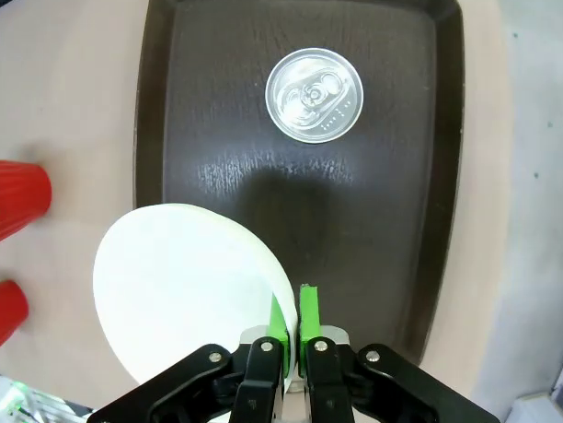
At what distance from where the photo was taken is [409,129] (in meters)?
0.280

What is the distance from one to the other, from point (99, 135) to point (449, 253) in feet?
1.224

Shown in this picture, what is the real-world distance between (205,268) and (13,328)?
0.379 metres

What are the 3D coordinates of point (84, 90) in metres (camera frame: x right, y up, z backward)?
(-0.211, 0.128, -0.297)

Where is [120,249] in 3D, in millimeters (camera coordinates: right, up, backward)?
(-82, -19, -157)

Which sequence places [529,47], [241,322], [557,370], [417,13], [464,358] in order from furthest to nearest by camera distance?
[557,370] → [529,47] → [464,358] → [417,13] → [241,322]

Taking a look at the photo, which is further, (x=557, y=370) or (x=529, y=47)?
(x=557, y=370)

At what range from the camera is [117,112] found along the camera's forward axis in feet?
0.983

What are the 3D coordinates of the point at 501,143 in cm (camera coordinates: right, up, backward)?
(21.6, 6.8, -27.5)

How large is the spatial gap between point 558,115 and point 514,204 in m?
0.463

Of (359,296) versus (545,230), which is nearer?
(359,296)

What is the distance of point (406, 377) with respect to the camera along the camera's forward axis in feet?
0.278

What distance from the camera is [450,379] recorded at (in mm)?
325

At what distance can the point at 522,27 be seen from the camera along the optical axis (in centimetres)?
98.6

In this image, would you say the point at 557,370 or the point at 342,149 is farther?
the point at 557,370

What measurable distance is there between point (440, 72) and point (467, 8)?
0.084 metres

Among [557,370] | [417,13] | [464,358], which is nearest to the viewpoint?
[417,13]

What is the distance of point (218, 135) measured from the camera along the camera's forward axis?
0.294 m

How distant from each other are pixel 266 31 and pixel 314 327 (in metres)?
0.259

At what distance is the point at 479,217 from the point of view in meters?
0.290

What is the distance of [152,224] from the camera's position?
0.482 feet

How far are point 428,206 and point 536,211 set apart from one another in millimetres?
1263

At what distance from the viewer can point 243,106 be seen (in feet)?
0.943
